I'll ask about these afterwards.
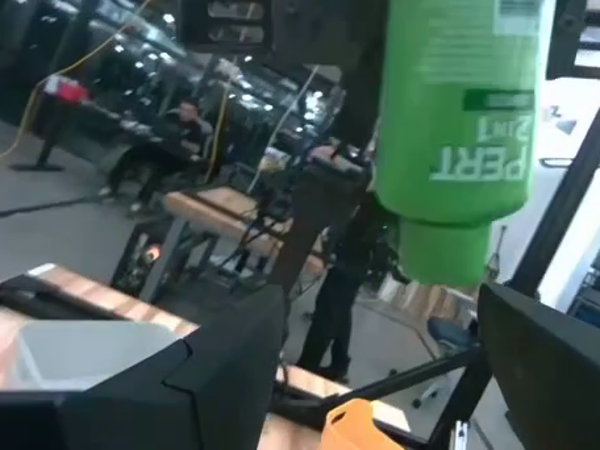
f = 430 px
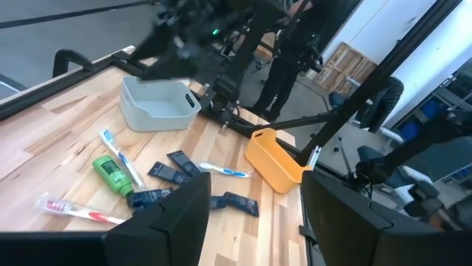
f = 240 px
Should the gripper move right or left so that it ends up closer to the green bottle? left
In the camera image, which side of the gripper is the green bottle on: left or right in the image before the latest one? right
